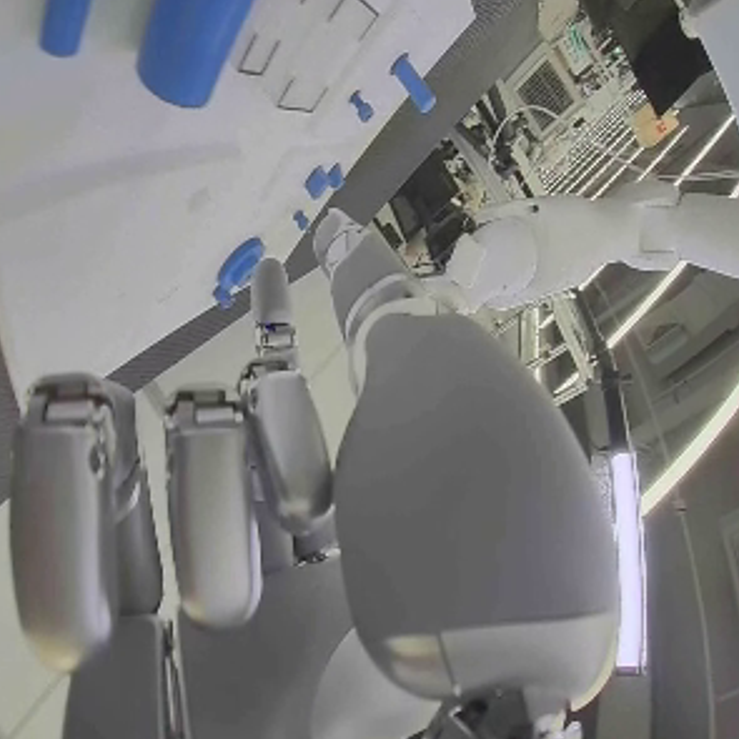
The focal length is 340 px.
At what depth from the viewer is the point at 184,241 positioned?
0.231 m

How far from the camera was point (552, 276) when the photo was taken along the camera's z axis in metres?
0.400

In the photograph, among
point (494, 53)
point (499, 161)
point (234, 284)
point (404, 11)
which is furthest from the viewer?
point (499, 161)

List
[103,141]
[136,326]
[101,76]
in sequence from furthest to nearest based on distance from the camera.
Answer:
[136,326]
[103,141]
[101,76]

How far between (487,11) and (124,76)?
367 mm

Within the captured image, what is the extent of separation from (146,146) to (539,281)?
424mm

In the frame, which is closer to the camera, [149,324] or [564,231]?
[149,324]

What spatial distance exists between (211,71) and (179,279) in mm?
213

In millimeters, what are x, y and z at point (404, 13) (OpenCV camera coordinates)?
(29, -211, 197)

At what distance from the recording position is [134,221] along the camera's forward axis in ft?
0.537

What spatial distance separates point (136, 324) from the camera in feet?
0.867

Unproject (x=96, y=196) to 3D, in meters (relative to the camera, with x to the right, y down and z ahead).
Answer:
(-0.136, -0.069, 0.126)

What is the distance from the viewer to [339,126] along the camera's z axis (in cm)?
27.6

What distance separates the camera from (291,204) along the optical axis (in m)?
0.347

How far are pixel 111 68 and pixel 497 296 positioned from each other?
407 mm

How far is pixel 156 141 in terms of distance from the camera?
13.4 centimetres

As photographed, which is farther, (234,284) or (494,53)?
(494,53)

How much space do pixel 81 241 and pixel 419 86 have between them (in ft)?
0.855

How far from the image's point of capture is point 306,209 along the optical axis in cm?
39.7

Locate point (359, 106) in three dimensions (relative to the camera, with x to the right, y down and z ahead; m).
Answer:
(-0.006, -0.170, 0.241)

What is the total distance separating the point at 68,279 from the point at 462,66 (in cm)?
47.5

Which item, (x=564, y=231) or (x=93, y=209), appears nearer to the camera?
(x=93, y=209)

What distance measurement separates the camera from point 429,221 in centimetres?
183.8
